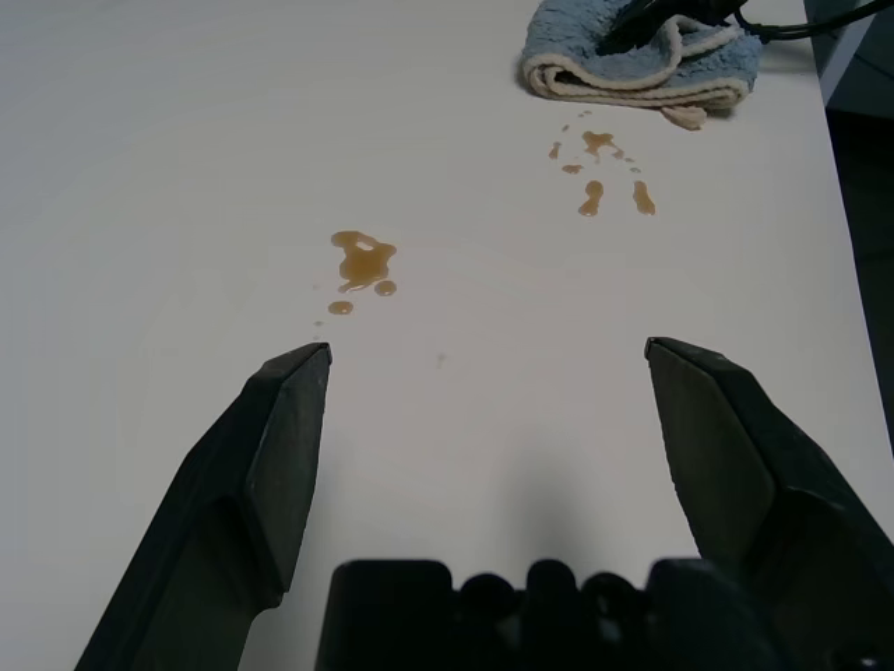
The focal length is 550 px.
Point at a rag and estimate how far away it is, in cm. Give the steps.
Pixel: (696, 66)
Edge pixels: (529, 37), (753, 83)
Apparent size = √((753 − 529)² + (83 − 37)²) = 229 px
Actual size ≈ 15.7 cm
Distance = focal length × actual size / apparent size = 550 × 15.7 / 229 = 37.7 cm
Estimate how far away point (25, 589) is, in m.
0.158
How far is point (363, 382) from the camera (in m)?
0.212
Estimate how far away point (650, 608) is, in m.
0.060
